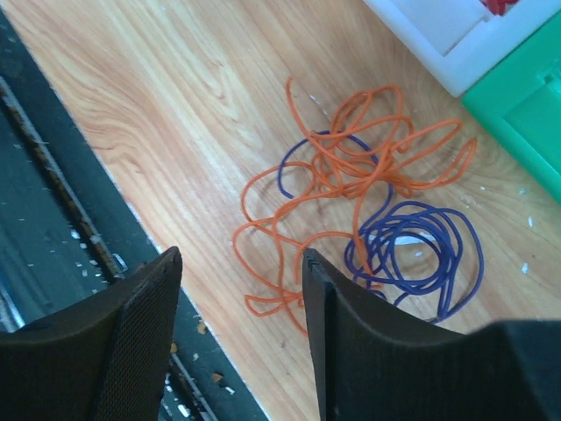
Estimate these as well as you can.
Q: I'd like the distance from the camera to pixel (x=138, y=253). Tell me briefly.
A: The depth is 23.2 cm.
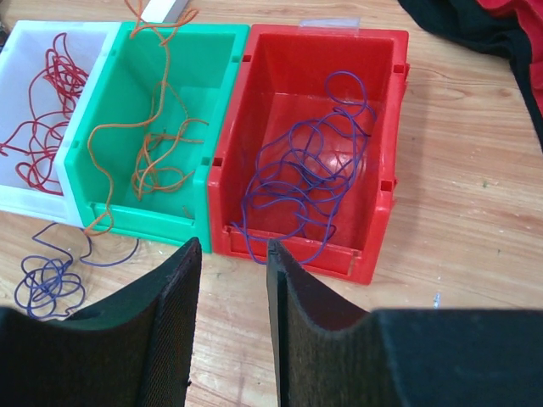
Q: I'd like the distance from the camera to pixel (x=505, y=144). Tell me briefly.
A: The depth is 30.9 cm.
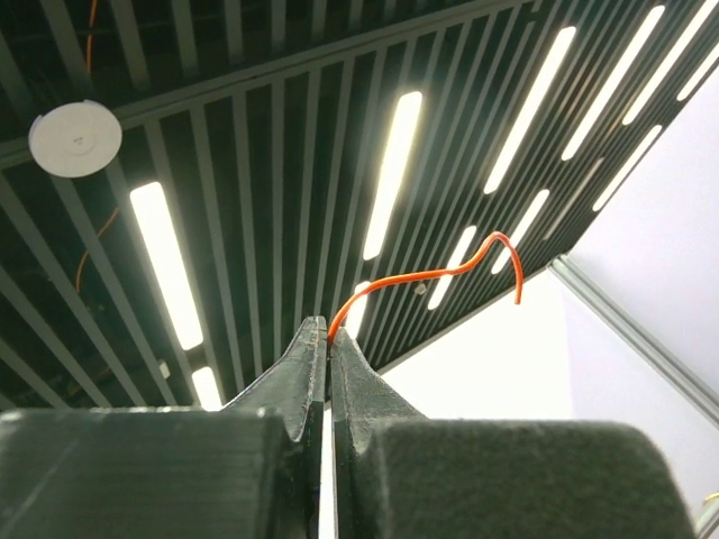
Q: I'd like the distance from the camera to pixel (x=457, y=183). Tell me briefly.
A: The depth is 302.2 cm.
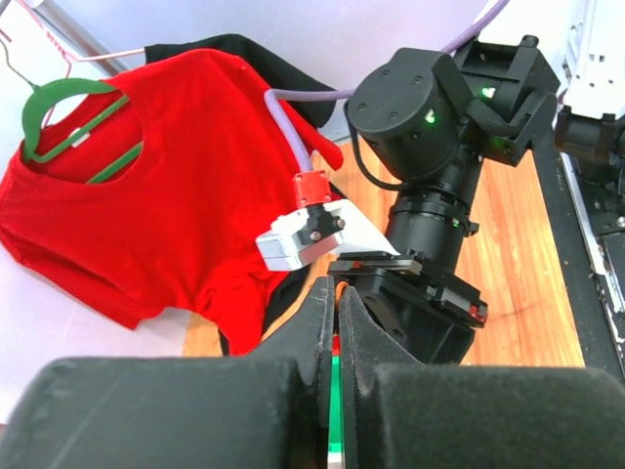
Q: I'd like the distance from the camera to pixel (x=554, y=313). Tell me briefly.
A: The depth is 52.9 cm.
